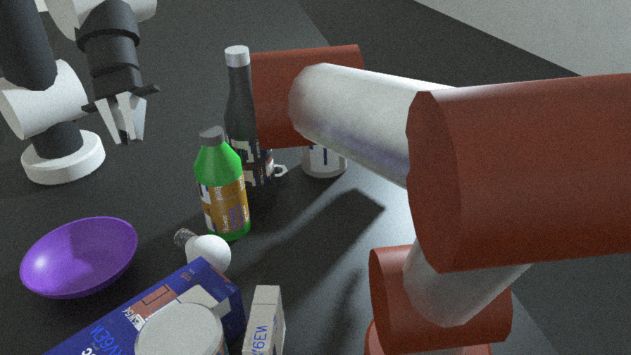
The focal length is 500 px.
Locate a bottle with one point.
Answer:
(221,186)

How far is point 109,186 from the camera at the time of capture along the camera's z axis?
79.9cm

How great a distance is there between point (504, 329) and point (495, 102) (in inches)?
10.19

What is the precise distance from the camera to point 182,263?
0.65 meters

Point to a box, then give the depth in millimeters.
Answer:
(265, 322), 479 millimeters

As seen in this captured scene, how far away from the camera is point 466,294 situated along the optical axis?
1.086 ft

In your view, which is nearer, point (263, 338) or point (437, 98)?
point (437, 98)

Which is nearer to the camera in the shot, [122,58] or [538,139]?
[538,139]

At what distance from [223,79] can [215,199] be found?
1.784 feet

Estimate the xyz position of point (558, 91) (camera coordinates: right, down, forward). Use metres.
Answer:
(0.113, -0.040, 0.233)

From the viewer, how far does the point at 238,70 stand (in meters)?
0.63

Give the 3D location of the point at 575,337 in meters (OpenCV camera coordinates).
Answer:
(0.769, 0.473, 1.483)

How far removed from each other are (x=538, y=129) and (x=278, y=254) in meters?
0.48

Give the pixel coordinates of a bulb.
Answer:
(204, 248)

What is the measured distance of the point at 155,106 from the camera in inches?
40.32

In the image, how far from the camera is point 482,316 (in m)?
0.41

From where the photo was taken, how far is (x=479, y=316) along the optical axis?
1.338 ft

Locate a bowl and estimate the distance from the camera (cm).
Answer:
(79, 258), 66.1 cm

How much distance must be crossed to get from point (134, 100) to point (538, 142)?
49.5 centimetres

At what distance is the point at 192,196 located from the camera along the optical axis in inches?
30.24

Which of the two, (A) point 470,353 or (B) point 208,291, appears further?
(B) point 208,291
